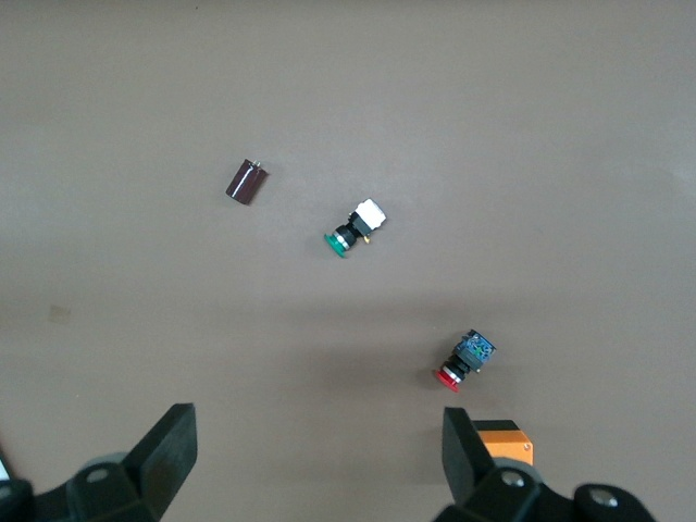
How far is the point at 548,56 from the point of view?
20.84 inches

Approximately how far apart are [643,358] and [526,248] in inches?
8.47

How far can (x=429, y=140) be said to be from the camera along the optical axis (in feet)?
1.78

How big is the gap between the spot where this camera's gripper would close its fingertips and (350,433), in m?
0.44

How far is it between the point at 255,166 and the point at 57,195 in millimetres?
279

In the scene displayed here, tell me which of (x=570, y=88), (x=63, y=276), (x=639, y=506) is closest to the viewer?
(x=639, y=506)

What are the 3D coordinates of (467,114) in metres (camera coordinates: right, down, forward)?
(0.149, -0.190, 0.538)

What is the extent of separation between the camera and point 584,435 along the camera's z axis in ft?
1.85

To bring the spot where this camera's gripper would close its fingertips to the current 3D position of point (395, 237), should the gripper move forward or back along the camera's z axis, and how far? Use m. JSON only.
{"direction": "forward", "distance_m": 0.388}

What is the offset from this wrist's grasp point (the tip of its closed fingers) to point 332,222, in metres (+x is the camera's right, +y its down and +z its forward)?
(-0.014, -0.113, 0.389)

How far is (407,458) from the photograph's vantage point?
0.57 m

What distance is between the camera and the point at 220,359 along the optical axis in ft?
1.87

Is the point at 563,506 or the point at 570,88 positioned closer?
the point at 563,506

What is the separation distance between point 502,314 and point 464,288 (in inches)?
2.42

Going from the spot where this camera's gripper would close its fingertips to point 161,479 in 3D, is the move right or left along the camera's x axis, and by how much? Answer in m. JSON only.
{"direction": "left", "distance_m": 0.045}

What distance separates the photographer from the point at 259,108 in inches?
21.46

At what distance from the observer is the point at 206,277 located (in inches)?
22.18

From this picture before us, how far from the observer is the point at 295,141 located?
21.53 inches

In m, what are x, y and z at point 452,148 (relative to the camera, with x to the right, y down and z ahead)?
(0.132, -0.147, 0.541)

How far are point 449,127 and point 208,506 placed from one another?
2.011 ft

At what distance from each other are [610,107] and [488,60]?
167 millimetres

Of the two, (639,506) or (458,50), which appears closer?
(639,506)

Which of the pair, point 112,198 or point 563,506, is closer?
point 563,506

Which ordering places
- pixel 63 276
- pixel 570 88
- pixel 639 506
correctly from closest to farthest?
1. pixel 639 506
2. pixel 570 88
3. pixel 63 276

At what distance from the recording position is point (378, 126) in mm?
542

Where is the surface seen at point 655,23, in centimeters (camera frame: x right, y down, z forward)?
(38.1, -30.0, 52.3)

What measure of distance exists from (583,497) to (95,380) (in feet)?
2.10
